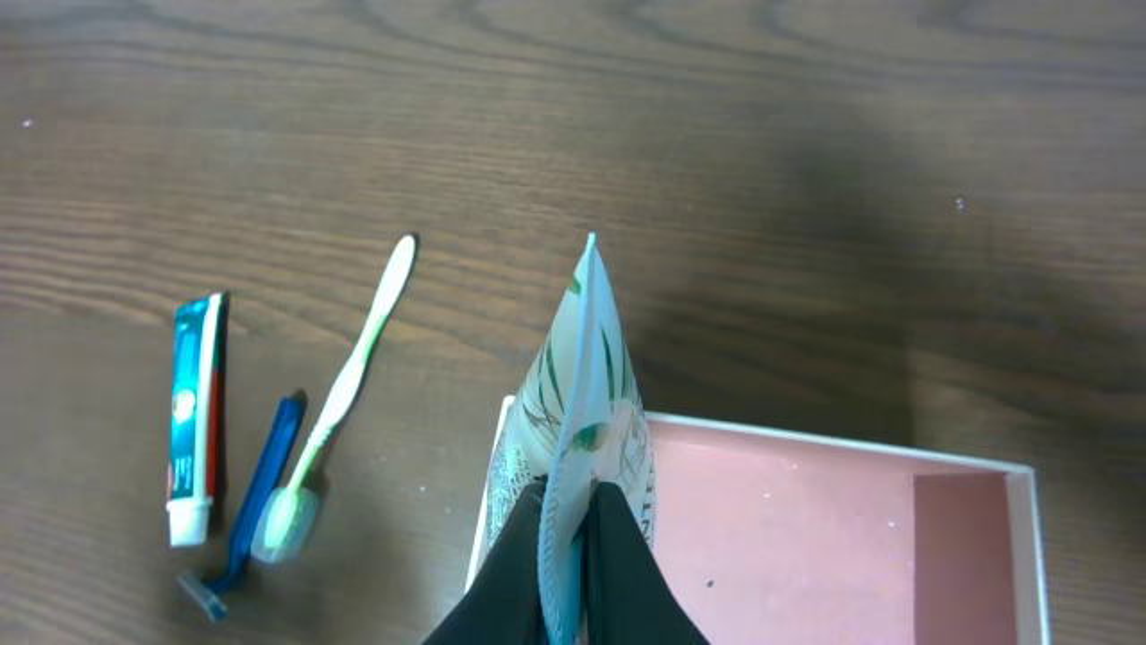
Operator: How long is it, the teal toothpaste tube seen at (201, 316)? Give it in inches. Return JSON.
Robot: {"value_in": 5.7}
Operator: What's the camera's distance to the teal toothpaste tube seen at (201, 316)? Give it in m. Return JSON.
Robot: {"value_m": 0.353}
